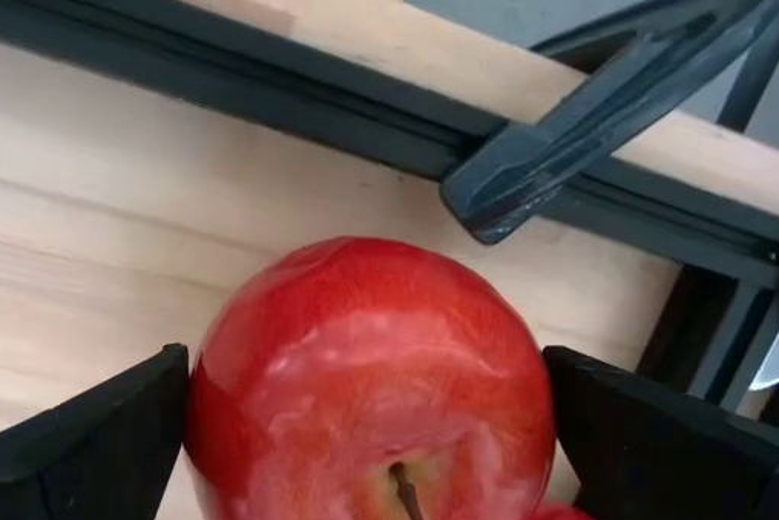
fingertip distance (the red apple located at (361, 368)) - 0.030 metres
